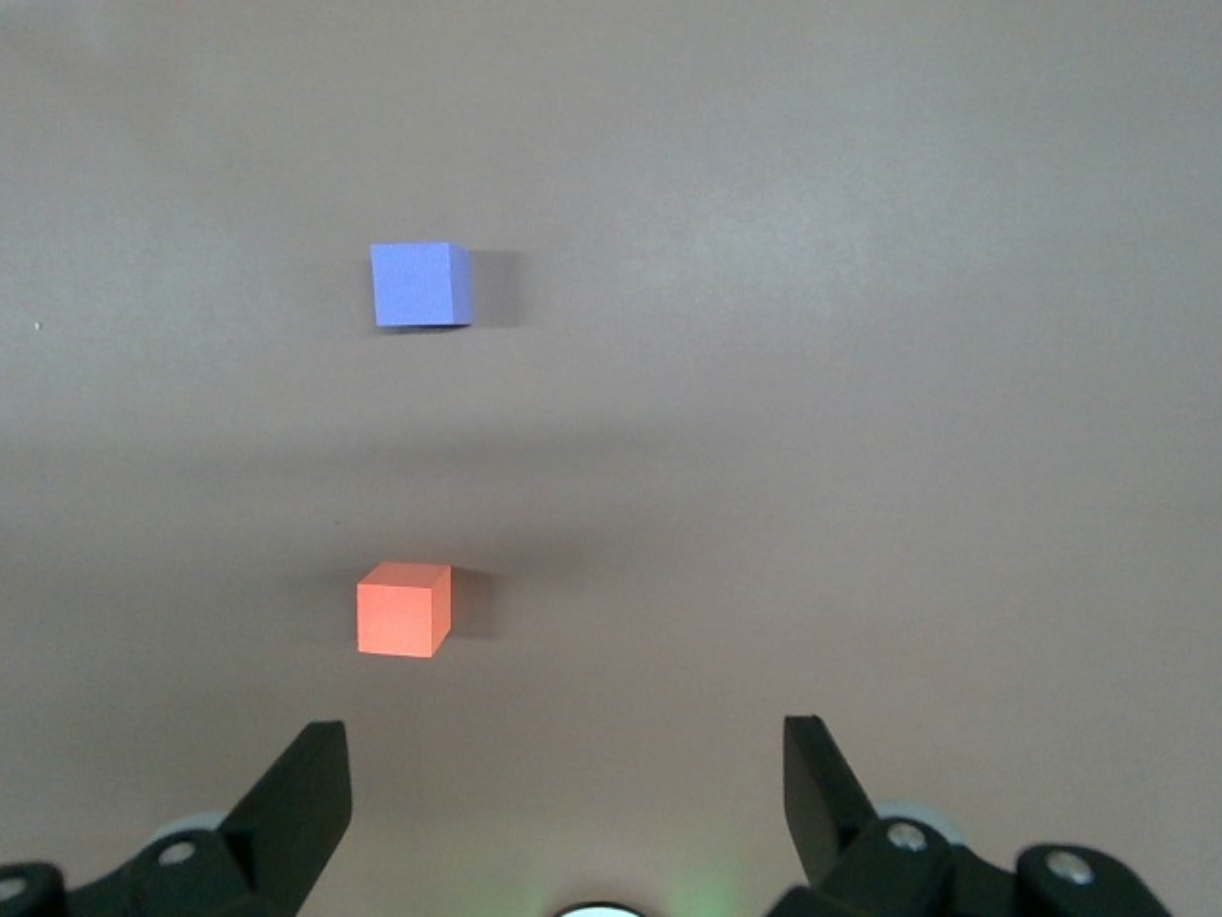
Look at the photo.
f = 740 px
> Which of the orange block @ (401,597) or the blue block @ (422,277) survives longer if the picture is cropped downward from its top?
the orange block
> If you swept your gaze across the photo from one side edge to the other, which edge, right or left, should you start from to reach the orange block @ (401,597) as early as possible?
left
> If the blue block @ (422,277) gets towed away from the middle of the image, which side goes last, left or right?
right
